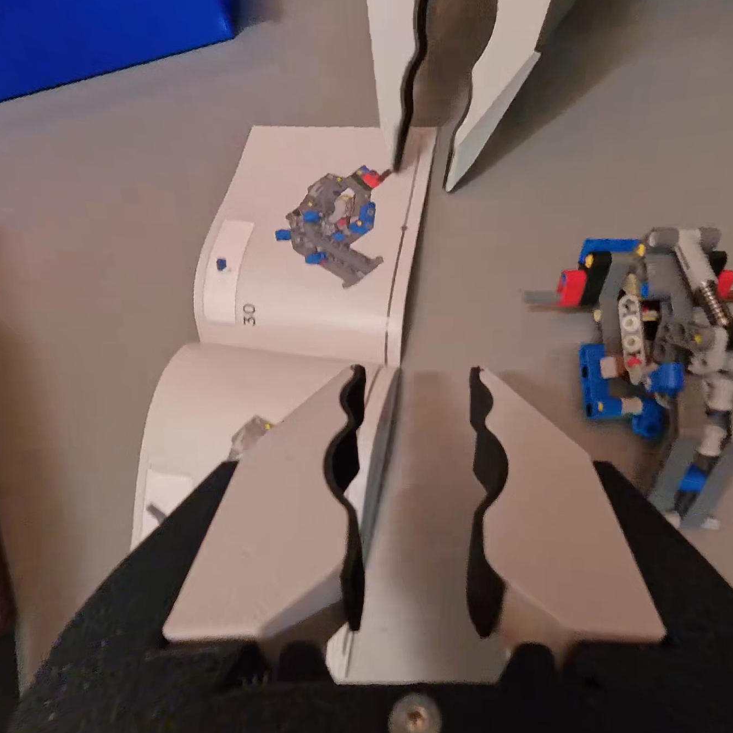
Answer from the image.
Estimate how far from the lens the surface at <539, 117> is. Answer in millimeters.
236 mm
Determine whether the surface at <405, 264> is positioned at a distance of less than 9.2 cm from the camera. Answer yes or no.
No
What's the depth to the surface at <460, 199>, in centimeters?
23.1 cm
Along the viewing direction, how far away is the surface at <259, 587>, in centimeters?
6.8 cm
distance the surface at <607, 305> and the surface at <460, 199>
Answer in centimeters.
9.5 cm
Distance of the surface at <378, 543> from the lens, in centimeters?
18.7 cm
